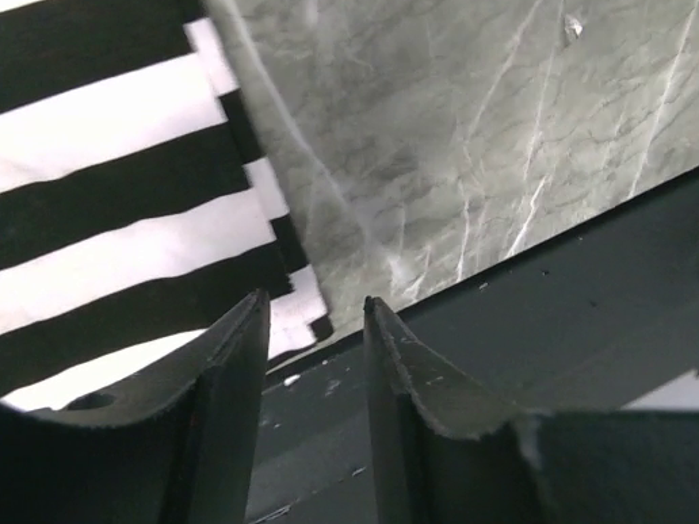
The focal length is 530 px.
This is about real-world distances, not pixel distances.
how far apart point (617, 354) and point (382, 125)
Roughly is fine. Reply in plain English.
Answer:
Roughly 17 cm in a straight line.
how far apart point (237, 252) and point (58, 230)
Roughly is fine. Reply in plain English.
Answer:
Roughly 5 cm in a straight line.
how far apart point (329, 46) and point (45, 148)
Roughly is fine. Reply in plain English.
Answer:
Roughly 8 cm in a straight line.
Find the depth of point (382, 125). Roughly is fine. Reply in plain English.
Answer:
That's 16 cm.
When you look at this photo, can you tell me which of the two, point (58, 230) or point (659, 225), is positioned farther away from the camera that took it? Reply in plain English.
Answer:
Point (659, 225) is the farther one.
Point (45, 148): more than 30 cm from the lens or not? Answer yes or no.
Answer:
no
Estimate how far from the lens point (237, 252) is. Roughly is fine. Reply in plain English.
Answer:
It's roughly 16 cm from the lens.
